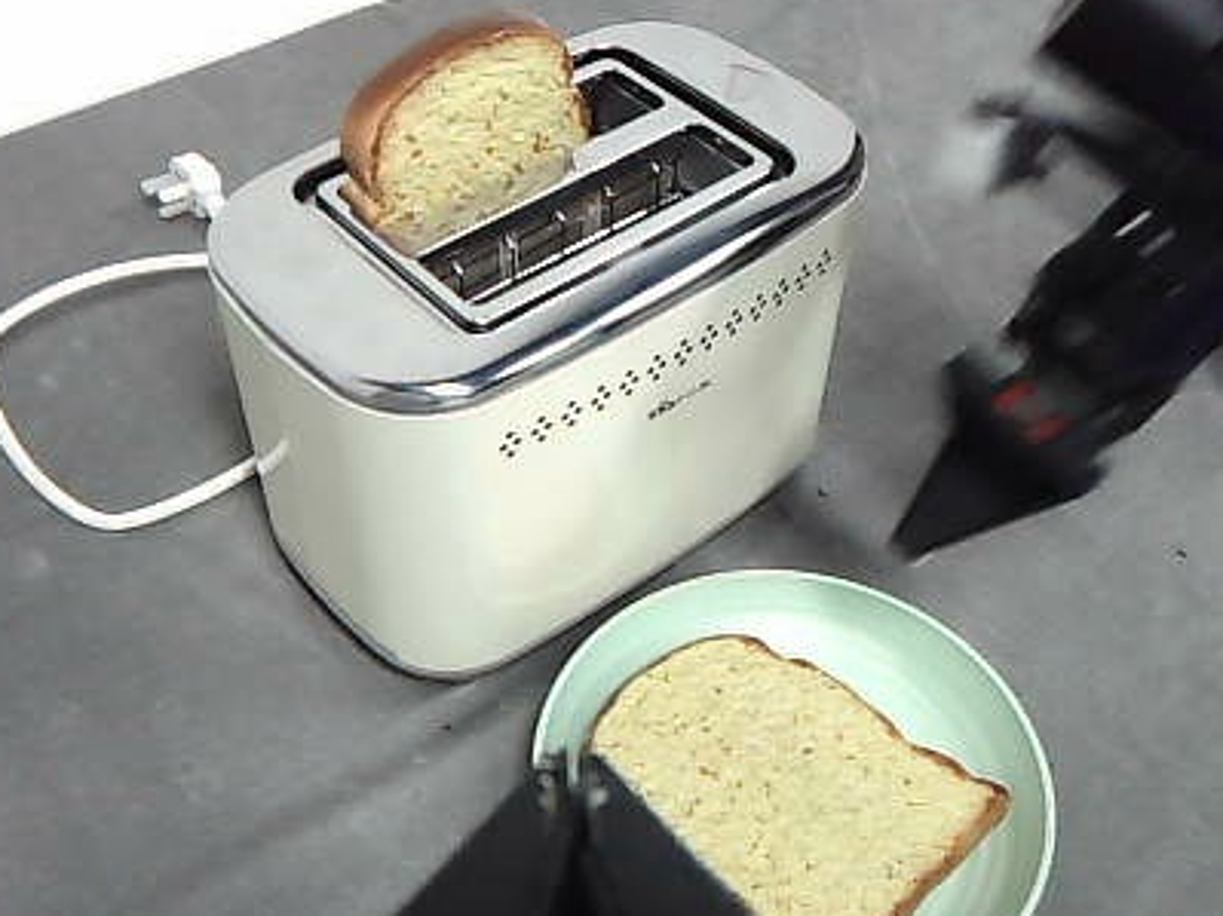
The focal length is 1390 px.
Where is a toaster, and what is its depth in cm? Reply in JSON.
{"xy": [504, 418], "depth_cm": 47.3}
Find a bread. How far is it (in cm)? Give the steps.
Position in the image: (832, 822)
Endpoints: (665, 658), (928, 893)
Size in the image = √((928 - 665)² + (893 - 658)²) = 353 px
Actual size ≈ 13.7 cm
Depth = focal length × actual size / size in the image = 1390 × 13.7 / 353 = 53.9 cm
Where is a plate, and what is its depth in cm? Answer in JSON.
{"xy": [859, 632], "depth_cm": 58.2}
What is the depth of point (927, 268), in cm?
77.7
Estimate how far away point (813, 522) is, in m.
0.650
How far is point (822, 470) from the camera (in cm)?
67.2
